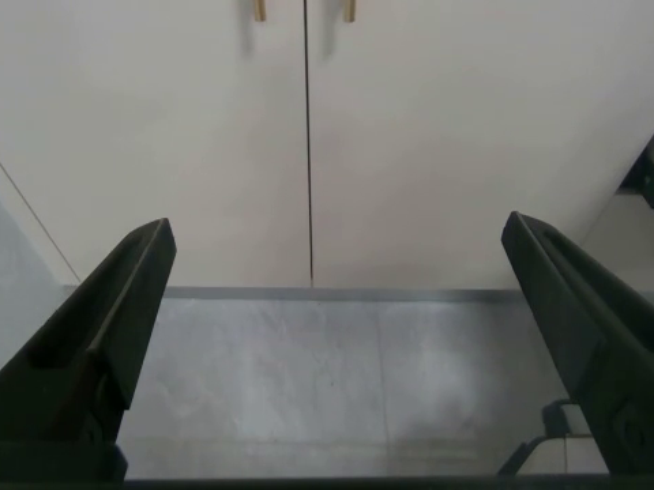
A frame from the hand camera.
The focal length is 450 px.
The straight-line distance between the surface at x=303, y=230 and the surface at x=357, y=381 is 27 cm.
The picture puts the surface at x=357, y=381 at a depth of 71 cm.
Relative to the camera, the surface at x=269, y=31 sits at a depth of 42 cm.
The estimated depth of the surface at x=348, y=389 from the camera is 70 cm.
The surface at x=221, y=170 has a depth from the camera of 54 cm.
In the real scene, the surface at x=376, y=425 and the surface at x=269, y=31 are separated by 55 cm, point to point.
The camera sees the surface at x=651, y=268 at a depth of 71 cm.
